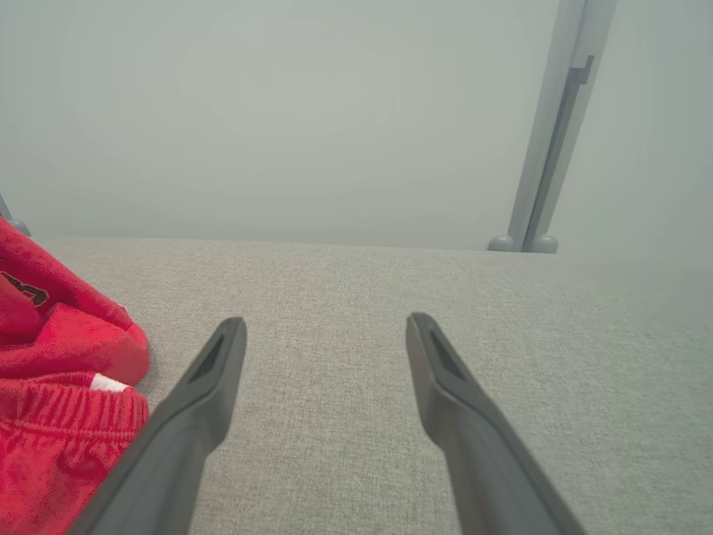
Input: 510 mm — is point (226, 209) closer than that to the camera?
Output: No.
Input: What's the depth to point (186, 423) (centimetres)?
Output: Around 7.1 cm.
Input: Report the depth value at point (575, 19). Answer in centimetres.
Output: Around 53.5 cm.
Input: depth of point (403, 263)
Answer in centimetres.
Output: Around 37.3 cm.
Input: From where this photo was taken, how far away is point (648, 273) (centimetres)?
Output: Around 37.0 cm.
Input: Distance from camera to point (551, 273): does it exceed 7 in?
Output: Yes.
